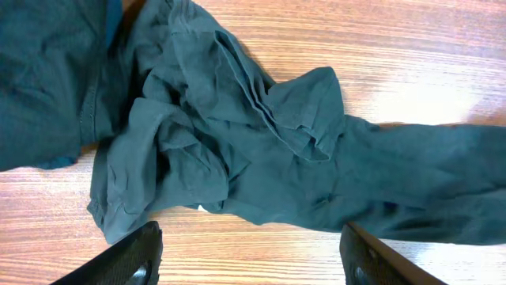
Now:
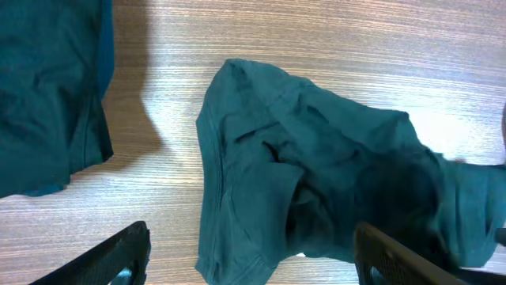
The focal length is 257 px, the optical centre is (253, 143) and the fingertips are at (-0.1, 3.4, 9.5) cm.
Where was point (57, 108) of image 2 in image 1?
[65, 76]
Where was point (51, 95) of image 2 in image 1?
[59, 62]
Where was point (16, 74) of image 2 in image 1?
[22, 39]
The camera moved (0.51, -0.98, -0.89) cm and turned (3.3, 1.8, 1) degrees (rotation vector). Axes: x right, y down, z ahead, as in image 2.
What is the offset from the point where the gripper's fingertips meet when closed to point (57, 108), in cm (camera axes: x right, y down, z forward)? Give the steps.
Same point in image 1: (65, 76)
Lens distortion: small
With the camera's turn undone = (65, 76) rotated by (-3.3, -1.8, -1) degrees = (54, 94)
Shift in y = 94 - 108 = -14 px
Pixels from centre = 94 - 143 = -49 px
Depth = (focal length × move down - pixels from centre × move ahead) / shift = (257 × (-0.98) - (-49) × (-0.89)) / (-14) = (-251.86 - 43.61) / (-14) = -295.47 / (-14) = 21.1 cm
Right of the camera ≈ -16.3 cm
Down from the camera ≈ -2.8 cm
From the fingertips = (right, down, depth) - fingertips = (-16.3, -2.8, 21.1) - (-0.1, 3.4, 9.5) = (-16.2, -6.2, 11.6) cm
Between the fingers? no
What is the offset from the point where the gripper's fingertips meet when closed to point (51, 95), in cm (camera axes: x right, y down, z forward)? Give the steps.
Same point in image 1: (59, 62)
Lens distortion: small
With the camera's turn undone = (59, 62) rotated by (-3.3, -1.8, -1) degrees = (48, 80)
Shift in y = 80 - 95 = -15 px
Pixels from centre = 80 - 143 = -63 px
Depth = (focal length × move down - pixels from centre × move ahead) / shift = (257 × (-0.98) - (-63) × (-0.89)) / (-15) = (-251.86 - 56.07) / (-15) = -307.93 / (-15) = 20.5 cm
Right of the camera ≈ -16.3 cm
Down from the camera ≈ -3.8 cm
From the fingertips = (right, down, depth) - fingertips = (-16.3, -3.8, 20.5) - (-0.1, 3.4, 9.5) = (-16.2, -7.2, 11.0) cm
Between the fingers? no
